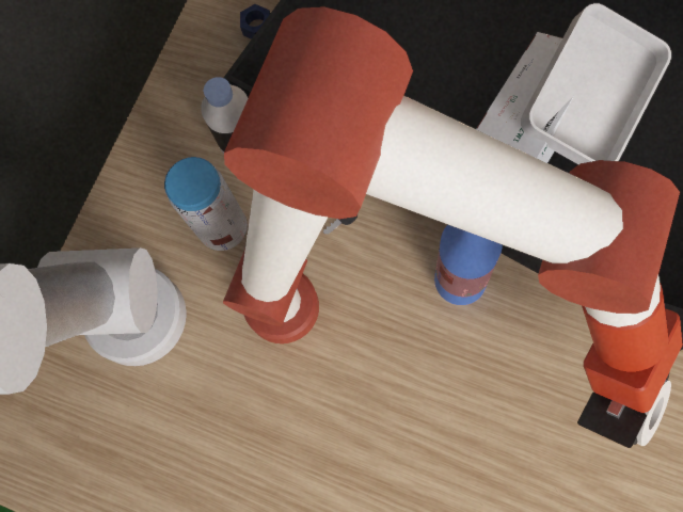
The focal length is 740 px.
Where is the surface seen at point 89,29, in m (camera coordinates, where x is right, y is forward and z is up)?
(-0.362, 1.064, 0.325)

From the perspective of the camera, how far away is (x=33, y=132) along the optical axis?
102.2 cm

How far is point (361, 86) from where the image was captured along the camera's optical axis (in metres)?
0.310

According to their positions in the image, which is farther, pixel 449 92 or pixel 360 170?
pixel 449 92

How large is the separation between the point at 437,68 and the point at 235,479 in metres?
0.553

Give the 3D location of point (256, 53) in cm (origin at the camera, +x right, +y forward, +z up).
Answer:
(-10.4, 90.6, 24.7)

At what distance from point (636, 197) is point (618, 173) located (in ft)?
0.058

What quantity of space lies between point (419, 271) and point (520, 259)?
11.5 centimetres

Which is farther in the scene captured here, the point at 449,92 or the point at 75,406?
the point at 449,92

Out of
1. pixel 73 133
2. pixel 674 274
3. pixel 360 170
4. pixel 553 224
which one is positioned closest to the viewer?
pixel 360 170

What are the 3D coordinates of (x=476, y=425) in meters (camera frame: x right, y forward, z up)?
(0.148, 0.811, -0.185)

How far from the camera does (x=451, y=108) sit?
3.025 feet

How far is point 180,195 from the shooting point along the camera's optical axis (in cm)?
75.8

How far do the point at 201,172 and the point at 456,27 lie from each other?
40.7 centimetres

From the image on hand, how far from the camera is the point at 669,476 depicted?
2.562 feet

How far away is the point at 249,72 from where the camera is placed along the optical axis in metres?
0.913

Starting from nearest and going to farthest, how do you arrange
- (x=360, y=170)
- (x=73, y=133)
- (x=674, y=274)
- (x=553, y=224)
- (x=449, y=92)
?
(x=360, y=170) < (x=553, y=224) < (x=674, y=274) < (x=449, y=92) < (x=73, y=133)

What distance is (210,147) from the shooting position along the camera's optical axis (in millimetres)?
935

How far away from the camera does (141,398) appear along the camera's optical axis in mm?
848

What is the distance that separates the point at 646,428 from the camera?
2.136 feet

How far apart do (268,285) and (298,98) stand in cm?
34.2

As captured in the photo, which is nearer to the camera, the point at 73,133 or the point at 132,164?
the point at 132,164

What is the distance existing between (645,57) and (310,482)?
0.615m
